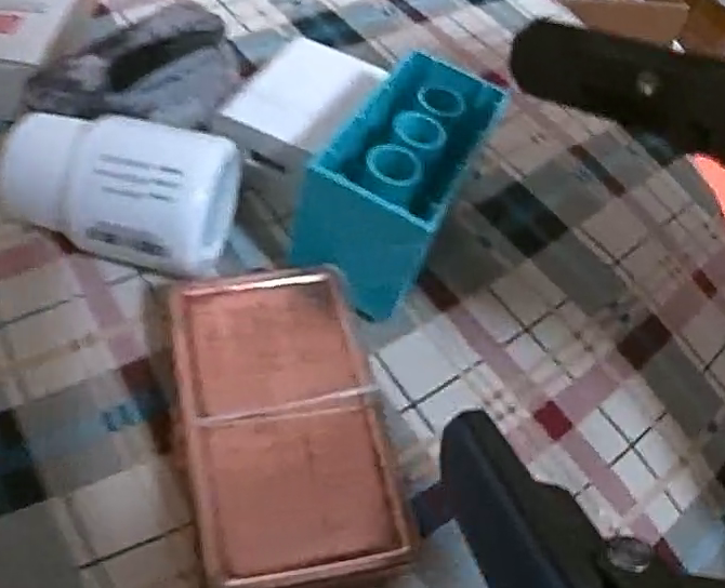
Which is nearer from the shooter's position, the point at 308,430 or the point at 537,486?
the point at 537,486

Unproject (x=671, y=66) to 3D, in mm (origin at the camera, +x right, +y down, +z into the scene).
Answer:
(55, -37, 101)

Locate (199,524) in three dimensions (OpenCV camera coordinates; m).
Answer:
(-0.029, 0.044, 0.119)

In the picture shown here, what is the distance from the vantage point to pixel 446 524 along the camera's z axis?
0.466 ft

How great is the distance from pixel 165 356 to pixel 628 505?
0.393 ft

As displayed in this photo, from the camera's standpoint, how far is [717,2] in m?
1.804

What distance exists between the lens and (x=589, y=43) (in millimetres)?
110

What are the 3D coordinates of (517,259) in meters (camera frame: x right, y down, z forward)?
(0.045, -0.009, 0.189)

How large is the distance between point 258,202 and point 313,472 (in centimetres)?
8.6

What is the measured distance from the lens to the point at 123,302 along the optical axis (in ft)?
0.519

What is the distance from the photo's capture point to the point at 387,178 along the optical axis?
149 millimetres

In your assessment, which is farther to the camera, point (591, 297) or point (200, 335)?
point (591, 297)

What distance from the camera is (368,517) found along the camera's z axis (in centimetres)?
12.5

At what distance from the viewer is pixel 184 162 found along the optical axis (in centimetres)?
14.4

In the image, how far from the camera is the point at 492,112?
0.169 meters

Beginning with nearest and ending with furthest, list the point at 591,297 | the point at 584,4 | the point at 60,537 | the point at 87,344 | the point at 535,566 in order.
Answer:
1. the point at 535,566
2. the point at 60,537
3. the point at 87,344
4. the point at 591,297
5. the point at 584,4

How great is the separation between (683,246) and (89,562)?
0.197m

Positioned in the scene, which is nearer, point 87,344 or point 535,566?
point 535,566

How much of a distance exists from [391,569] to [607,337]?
0.305 feet

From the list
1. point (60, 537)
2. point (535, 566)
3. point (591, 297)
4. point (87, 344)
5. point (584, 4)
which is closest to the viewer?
point (535, 566)

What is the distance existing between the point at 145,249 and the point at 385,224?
56 millimetres

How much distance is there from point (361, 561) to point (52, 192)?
105mm

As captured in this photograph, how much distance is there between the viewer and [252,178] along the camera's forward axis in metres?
0.183
